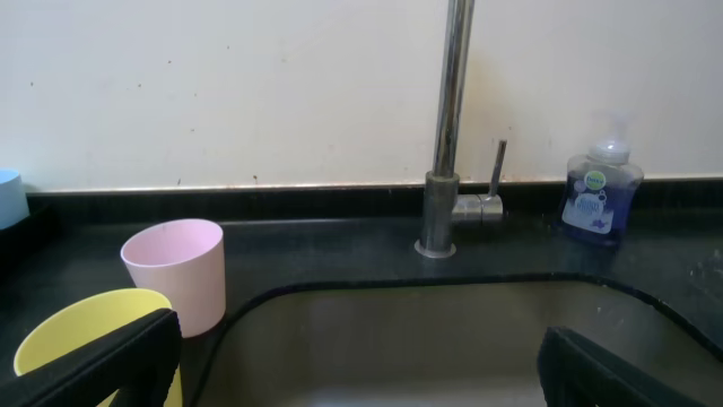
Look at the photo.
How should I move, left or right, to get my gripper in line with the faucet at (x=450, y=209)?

It's right for the faucet at (x=450, y=209).

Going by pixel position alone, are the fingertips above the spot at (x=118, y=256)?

No.

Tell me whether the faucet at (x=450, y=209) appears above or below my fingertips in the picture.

The faucet at (x=450, y=209) appears above the fingertips in the picture.

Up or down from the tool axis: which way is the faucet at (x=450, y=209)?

It's down.

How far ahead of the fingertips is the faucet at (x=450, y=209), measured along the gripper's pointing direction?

About 0.30 metres, forward only.

